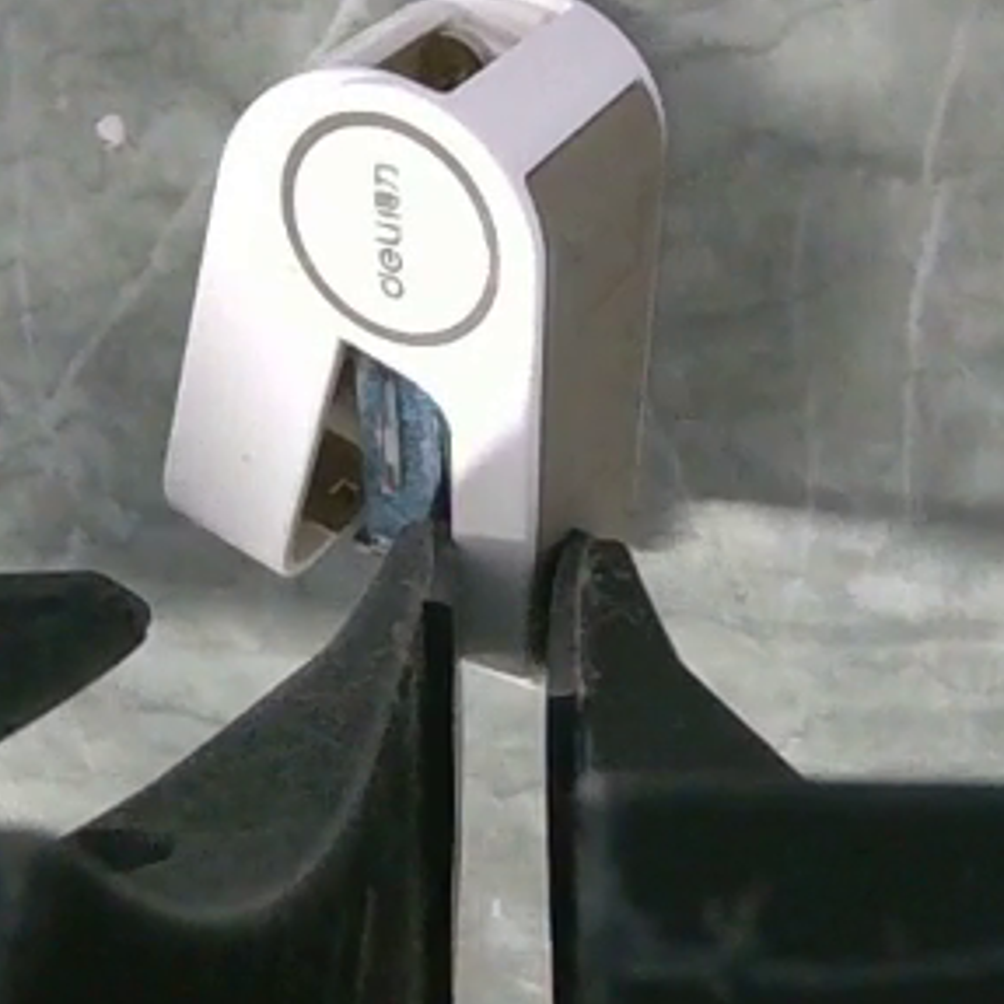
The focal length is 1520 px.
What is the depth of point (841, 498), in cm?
15.2
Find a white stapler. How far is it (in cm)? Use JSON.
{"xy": [446, 169], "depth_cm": 11.9}
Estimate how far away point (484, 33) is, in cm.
13.0
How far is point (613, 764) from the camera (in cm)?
8.7
